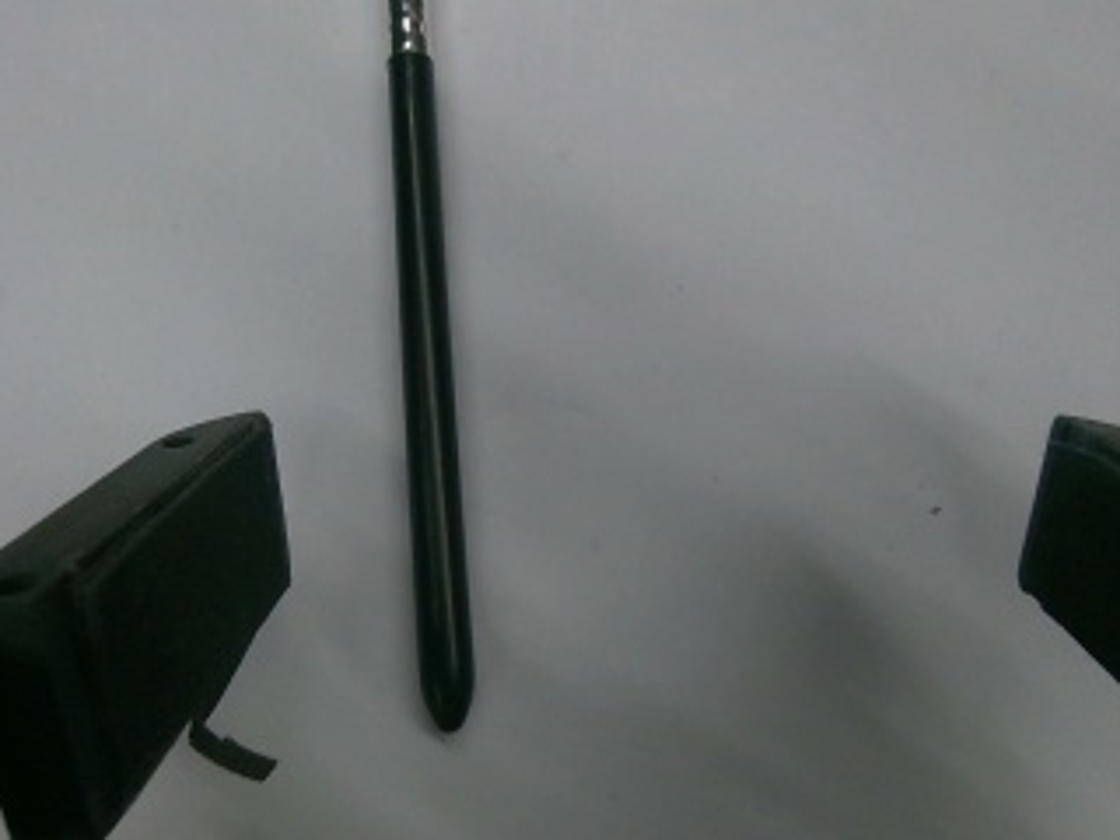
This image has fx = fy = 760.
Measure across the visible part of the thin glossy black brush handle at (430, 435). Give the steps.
True size ≈ 10.6 cm
Opposite edges: (403, 53), (451, 731)
Size in pixels = √((451 - 403)² + (731 - 53)²) = 680 px
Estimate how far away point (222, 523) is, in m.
0.075
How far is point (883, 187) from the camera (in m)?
0.133
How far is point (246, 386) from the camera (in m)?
0.114
